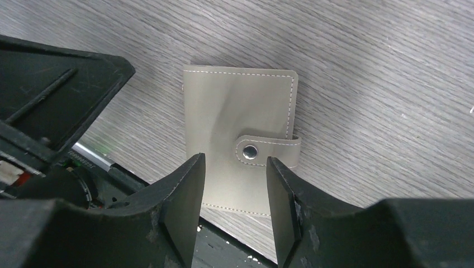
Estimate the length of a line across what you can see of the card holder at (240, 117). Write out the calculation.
True size ≈ 8.2 cm
Opposite edges: (185, 139), (300, 143)
Apparent size = √((300 - 185)² + (143 - 139)²) = 115 px
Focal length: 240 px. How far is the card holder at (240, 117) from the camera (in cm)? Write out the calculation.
Depth = focal length · true size / apparent size = 240 · 8.2 / 115 = 17.1 cm
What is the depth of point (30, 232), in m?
0.032
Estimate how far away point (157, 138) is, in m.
0.205
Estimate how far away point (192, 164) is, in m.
0.126
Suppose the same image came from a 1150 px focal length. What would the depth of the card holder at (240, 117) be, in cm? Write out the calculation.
Depth = focal length · true size / apparent size = 1150 · 8.2 / 115 = 82.0 cm
